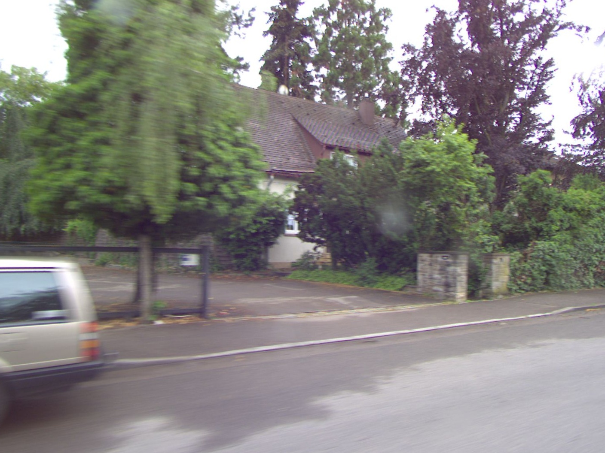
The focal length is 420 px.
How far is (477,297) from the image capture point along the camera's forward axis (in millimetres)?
12249

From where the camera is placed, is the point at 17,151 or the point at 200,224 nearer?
the point at 200,224

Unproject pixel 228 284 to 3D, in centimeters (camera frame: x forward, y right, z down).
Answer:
(1401, -244, 185)

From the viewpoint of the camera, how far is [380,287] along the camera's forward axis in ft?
44.7

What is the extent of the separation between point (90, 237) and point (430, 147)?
809 inches

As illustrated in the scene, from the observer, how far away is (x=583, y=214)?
15.1 metres

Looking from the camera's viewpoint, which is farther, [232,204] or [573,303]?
[573,303]

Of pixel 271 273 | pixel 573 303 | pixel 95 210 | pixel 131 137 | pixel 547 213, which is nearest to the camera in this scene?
pixel 131 137

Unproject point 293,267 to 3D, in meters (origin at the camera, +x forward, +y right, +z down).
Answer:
(19.16, -0.41, 1.78)

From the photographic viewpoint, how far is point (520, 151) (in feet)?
61.2

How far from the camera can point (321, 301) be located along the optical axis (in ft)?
35.0

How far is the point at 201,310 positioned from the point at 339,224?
7510 mm

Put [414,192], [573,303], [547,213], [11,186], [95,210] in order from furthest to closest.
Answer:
[11,186] > [547,213] > [414,192] > [573,303] > [95,210]

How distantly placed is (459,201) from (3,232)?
100ft

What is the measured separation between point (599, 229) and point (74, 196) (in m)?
16.8

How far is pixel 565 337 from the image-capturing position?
730 cm

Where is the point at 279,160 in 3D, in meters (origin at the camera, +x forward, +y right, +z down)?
(19.90, -1.11, -2.98)

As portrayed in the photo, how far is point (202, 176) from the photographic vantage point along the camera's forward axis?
720 centimetres

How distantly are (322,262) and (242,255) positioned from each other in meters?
3.59

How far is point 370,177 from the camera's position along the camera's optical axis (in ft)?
44.0

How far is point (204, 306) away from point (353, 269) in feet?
23.8

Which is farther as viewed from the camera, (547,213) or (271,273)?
(271,273)

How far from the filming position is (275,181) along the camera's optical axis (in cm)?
1946
